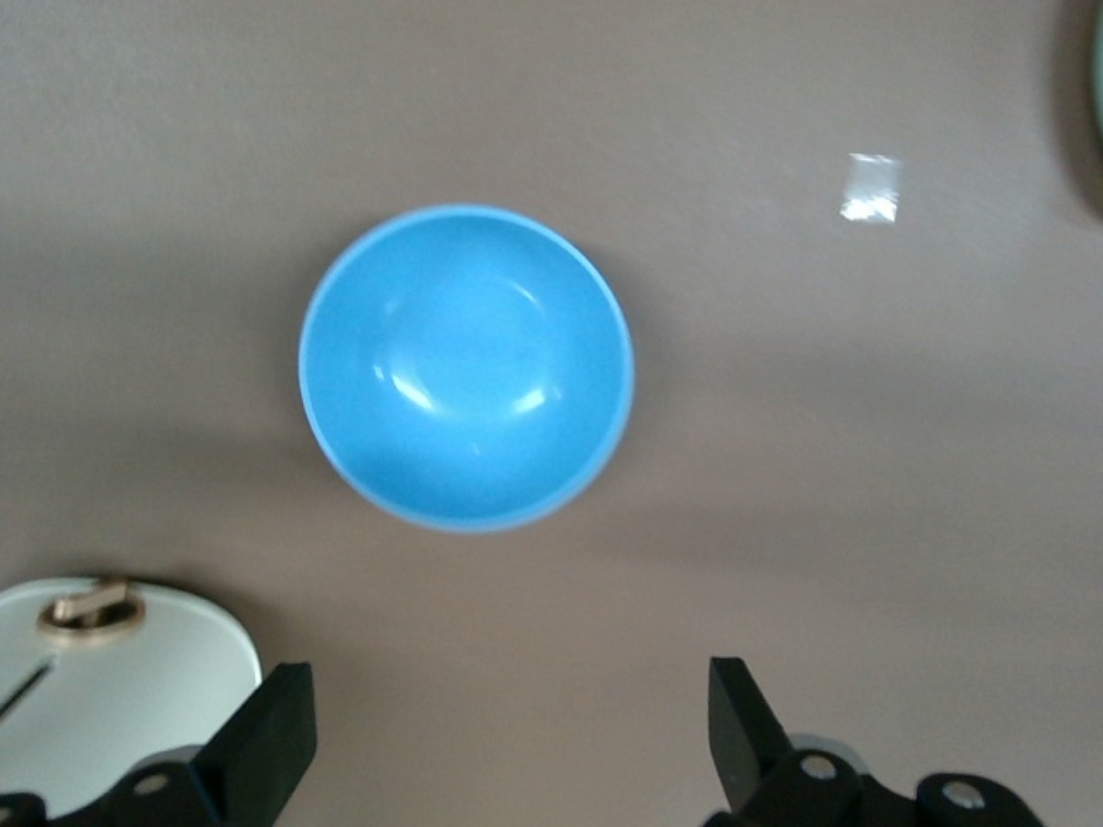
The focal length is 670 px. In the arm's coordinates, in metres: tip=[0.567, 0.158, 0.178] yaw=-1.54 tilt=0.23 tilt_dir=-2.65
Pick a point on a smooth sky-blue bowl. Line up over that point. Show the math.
Smooth sky-blue bowl: at (467, 366)
Going straight down, the gripper lands at: (500, 460)
Error right in the picture: about -0.013 m
Error up in the picture: about 0.042 m
Picture right, in the arm's axes = (cos(yaw), sin(yaw)) = (cos(-1.54), sin(-1.54)) = (0.031, -1.000)
Picture up, in the arm's axes = (-sin(yaw), cos(yaw)) = (1.000, 0.031)
Move = error right * picture right + error up * picture up = -0.013 * (0.031, -1.000) + 0.042 * (1.000, 0.031) = (0.042, 0.014) m
Goal = tip + move = (0.567, 0.158) + (0.042, 0.014) = (0.609, 0.172) m
Distance to move = sqrt(0.042^2 + 0.014^2) = 0.044 m
Lined up before the move (within 0.02 m)? 0.044 >= 0.02, so no
